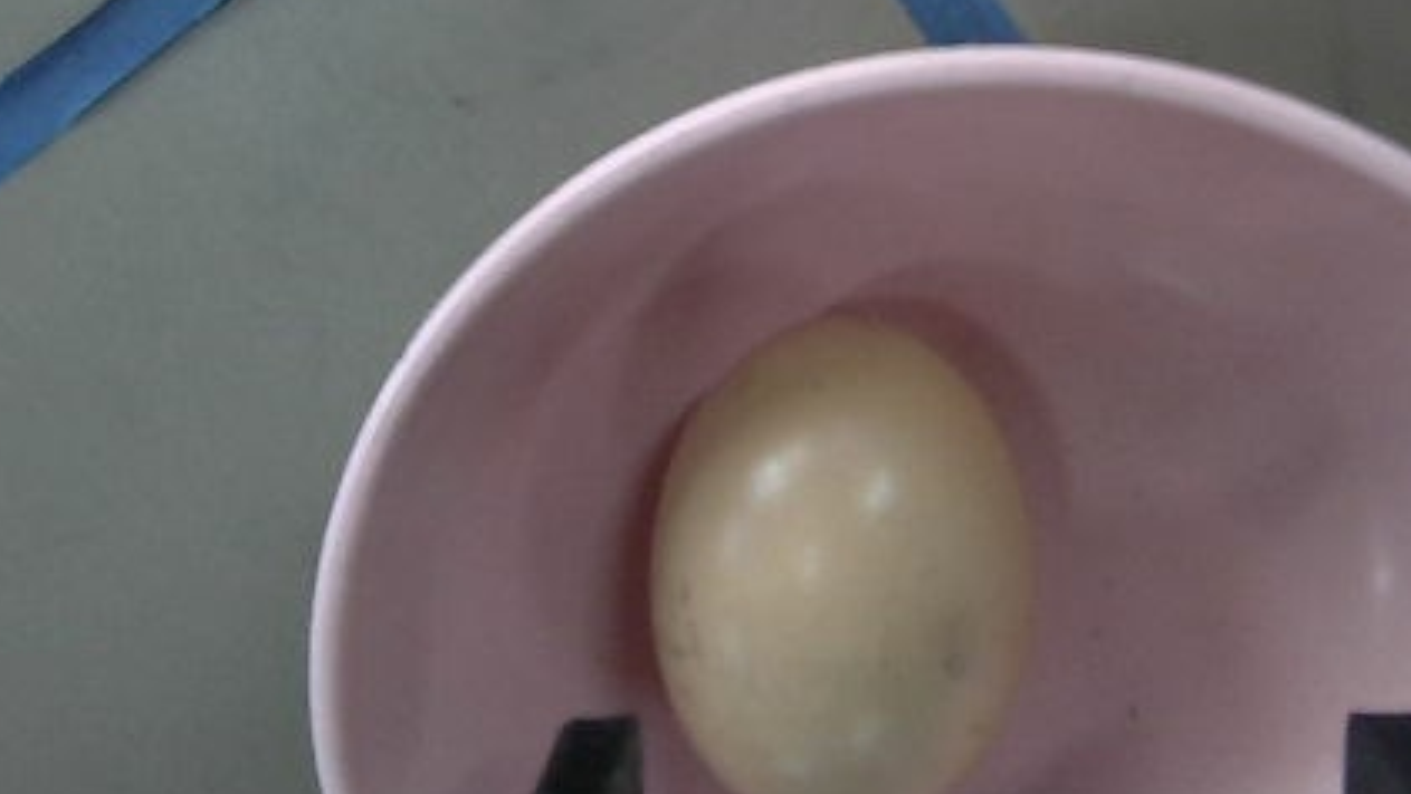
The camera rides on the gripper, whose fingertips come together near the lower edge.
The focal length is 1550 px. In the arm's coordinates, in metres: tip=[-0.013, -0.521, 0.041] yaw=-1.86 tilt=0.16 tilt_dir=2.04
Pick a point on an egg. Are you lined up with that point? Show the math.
Egg: at (839, 557)
Where the gripper would land: (990, 740)
Offset right in the picture ≈ -0.017 m
Offset up in the picture ≈ 0.021 m
Picture right, in the arm's axes = (cos(yaw), sin(yaw)) = (cos(-1.86), sin(-1.86)) = (-0.285, -0.958)
Picture up, in the arm's axes = (-sin(yaw), cos(yaw)) = (0.958, -0.285)
Move = offset right × picture right + offset up × picture up = -0.017 × (-0.285, -0.958) + 0.021 × (0.958, -0.285) = (0.025, 0.010) m
Target = tip + move = (-0.013, -0.521) + (0.025, 0.010) = (0.012, -0.511) m
Distance to move = √(0.025² + 0.010²) = 0.027 m
Lined up (within 0.02 m)? 0.027 ≥ 0.02, so no
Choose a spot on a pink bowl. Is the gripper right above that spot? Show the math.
Pink bowl: at (1352, 460)
Where the gripper would land: (990, 740)
Offset right in the picture ≈ 0.040 m
Offset up in the picture ≈ 0.028 m
Picture right, in the arm's axes = (cos(yaw), sin(yaw)) = (cos(-1.86), sin(-1.86)) = (-0.285, -0.958)
Picture up, in the arm's axes = (-sin(yaw), cos(yaw)) = (0.958, -0.285)
Move = offset right × picture right + offset up × picture up = 0.040 × (-0.285, -0.958) + 0.028 × (0.958, -0.285) = (0.015, -0.046) m
Target = tip + move = (-0.013, -0.521) + (0.015, -0.046) = (0.002, -0.567) m
Distance to move = √(0.015² + (-0.046)²) = 0.048 m
Lined up (within 0.02 m)? 0.048 ≥ 0.02, so no
